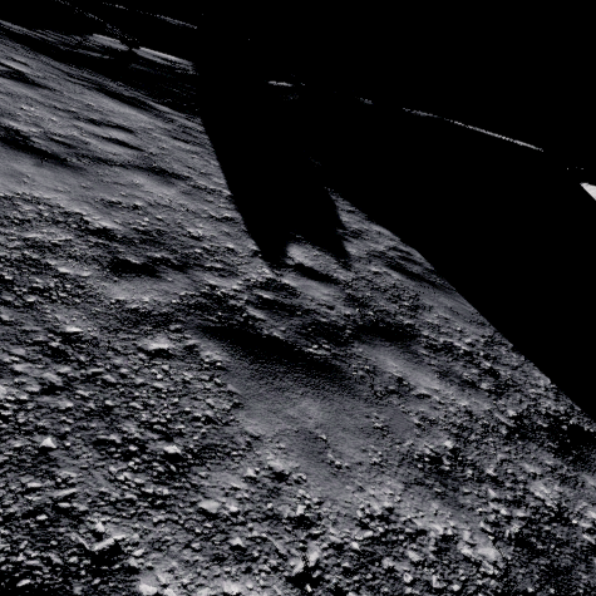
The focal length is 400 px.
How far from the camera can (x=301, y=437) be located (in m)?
2.66

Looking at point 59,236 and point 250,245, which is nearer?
point 59,236

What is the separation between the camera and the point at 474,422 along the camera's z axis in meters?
3.79

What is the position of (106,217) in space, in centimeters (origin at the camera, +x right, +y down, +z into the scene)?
(-205, -85, 411)

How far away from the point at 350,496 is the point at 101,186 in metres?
4.41

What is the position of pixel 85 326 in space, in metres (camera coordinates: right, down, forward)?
(-1.46, 0.20, 2.62)

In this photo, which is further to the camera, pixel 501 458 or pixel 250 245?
pixel 250 245

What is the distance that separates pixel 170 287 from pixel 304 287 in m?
1.68

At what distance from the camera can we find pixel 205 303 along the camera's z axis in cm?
351

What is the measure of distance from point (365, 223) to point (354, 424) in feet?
20.0

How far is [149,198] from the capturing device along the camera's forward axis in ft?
16.5

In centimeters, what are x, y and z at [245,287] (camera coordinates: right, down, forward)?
(-55, -10, 406)

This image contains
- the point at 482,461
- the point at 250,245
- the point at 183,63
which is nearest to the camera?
the point at 482,461

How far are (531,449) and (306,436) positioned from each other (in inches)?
92.5

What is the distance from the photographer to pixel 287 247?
5535mm

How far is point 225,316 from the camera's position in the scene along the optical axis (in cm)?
347

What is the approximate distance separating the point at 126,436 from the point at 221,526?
689mm

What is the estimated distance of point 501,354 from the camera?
5.50m

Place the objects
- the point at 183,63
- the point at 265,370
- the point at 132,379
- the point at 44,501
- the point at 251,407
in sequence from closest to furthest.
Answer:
the point at 44,501 < the point at 132,379 < the point at 251,407 < the point at 265,370 < the point at 183,63

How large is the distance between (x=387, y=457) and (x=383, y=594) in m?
0.94

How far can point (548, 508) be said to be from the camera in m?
3.19

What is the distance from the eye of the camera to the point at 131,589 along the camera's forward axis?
1.54 meters
